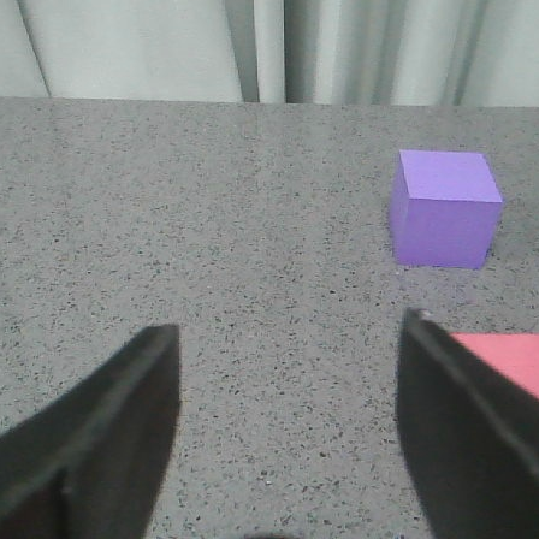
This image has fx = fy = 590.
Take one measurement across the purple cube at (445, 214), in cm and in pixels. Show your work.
Actual size: about 8.3 cm
Endpoints: (443, 266), (448, 152)
Size in pixels = sqrt((448 - 443)^2 + (266 - 152)^2) = 114 px
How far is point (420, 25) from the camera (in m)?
0.578
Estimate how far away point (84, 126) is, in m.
0.561
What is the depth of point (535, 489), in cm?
7.0
